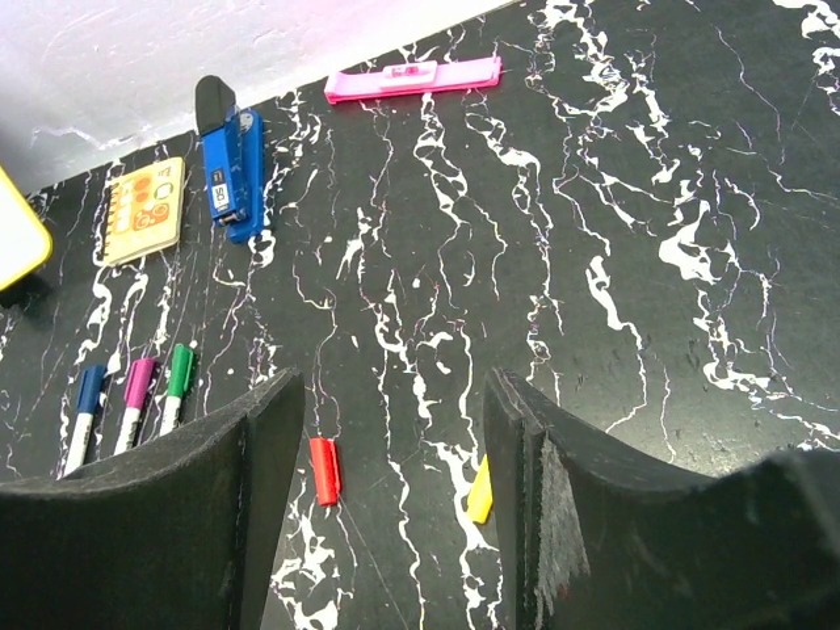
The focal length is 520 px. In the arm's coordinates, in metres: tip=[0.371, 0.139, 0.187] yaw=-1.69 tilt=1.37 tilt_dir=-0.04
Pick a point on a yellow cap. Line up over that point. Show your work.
Yellow cap: at (479, 502)
Going straight down, the gripper lands at: (507, 476)
Offset right in the picture ~ -0.015 m
Offset up in the picture ~ -0.014 m
Picture right, in the arm's axes = (cos(yaw), sin(yaw)) = (cos(-1.69), sin(-1.69)) = (-0.119, -0.993)
Picture up, in the arm's axes = (-sin(yaw), cos(yaw)) = (0.993, -0.119)
Move = offset right * picture right + offset up * picture up = -0.015 * (-0.119, -0.993) + (-0.014) * (0.993, -0.119) = (-0.012, 0.017) m
Target = tip + move = (0.371, 0.139) + (-0.012, 0.017) = (0.359, 0.156) m
Length of the move = sqrt((-0.012)**2 + 0.017**2) = 0.021 m
Lined up before moving (within 0.02 m)? 0.021 >= 0.02, so no
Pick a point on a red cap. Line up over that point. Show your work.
Red cap: at (324, 458)
Going straight down, the gripper lands at: (507, 476)
Offset right in the picture ~ -0.112 m
Offset up in the picture ~ 0.017 m
Picture right, in the arm's axes = (cos(yaw), sin(yaw)) = (cos(-1.69), sin(-1.69)) = (-0.119, -0.993)
Picture up, in the arm's axes = (-sin(yaw), cos(yaw)) = (0.993, -0.119)
Move = offset right * picture right + offset up * picture up = -0.112 * (-0.119, -0.993) + 0.017 * (0.993, -0.119) = (0.030, 0.109) m
Target = tip + move = (0.371, 0.139) + (0.030, 0.109) = (0.401, 0.248) m
Length of the move = sqrt(0.030**2 + 0.109**2) = 0.113 m
Lined up before moving (within 0.02 m)? 0.113 >= 0.02, so no
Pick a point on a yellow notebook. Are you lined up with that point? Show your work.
Yellow notebook: at (145, 213)
Going straight down, the gripper lands at: (507, 476)
Offset right in the picture ~ -0.315 m
Offset up in the picture ~ 0.256 m
Picture right, in the arm's axes = (cos(yaw), sin(yaw)) = (cos(-1.69), sin(-1.69)) = (-0.119, -0.993)
Picture up, in the arm's axes = (-sin(yaw), cos(yaw)) = (0.993, -0.119)
Move = offset right * picture right + offset up * picture up = -0.315 * (-0.119, -0.993) + 0.256 * (0.993, -0.119) = (0.292, 0.282) m
Target = tip + move = (0.371, 0.139) + (0.292, 0.282) = (0.663, 0.421) m
Length of the move = sqrt(0.292**2 + 0.282**2) = 0.406 m
Lined up (within 0.02 m)? 0.406 >= 0.02, so no
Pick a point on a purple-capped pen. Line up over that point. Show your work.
Purple-capped pen: at (141, 370)
Going straight down, the gripper lands at: (507, 476)
Offset right in the picture ~ -0.277 m
Offset up in the picture ~ 0.097 m
Picture right, in the arm's axes = (cos(yaw), sin(yaw)) = (cos(-1.69), sin(-1.69)) = (-0.119, -0.993)
Picture up, in the arm's axes = (-sin(yaw), cos(yaw)) = (0.993, -0.119)
Move = offset right * picture right + offset up * picture up = -0.277 * (-0.119, -0.993) + 0.097 * (0.993, -0.119) = (0.129, 0.264) m
Target = tip + move = (0.371, 0.139) + (0.129, 0.264) = (0.500, 0.403) m
Length of the move = sqrt(0.129**2 + 0.264**2) = 0.294 m
Lined up before moving (within 0.02 m)? 0.294 >= 0.02, so no
